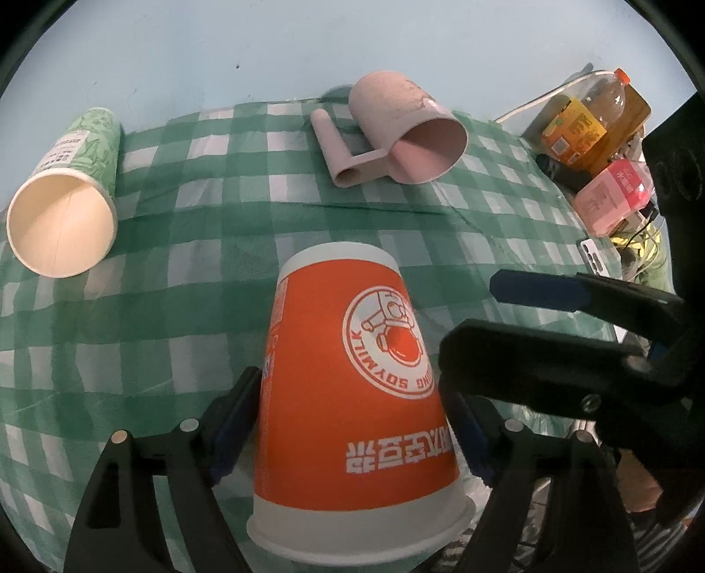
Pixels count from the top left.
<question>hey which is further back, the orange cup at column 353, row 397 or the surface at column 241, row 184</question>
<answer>the surface at column 241, row 184</answer>
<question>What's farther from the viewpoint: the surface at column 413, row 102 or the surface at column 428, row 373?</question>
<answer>the surface at column 413, row 102</answer>
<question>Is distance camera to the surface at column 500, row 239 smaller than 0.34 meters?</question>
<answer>yes</answer>
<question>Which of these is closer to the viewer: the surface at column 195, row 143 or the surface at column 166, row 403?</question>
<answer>the surface at column 166, row 403</answer>
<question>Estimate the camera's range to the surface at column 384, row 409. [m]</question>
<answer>about 0.072 meters</answer>
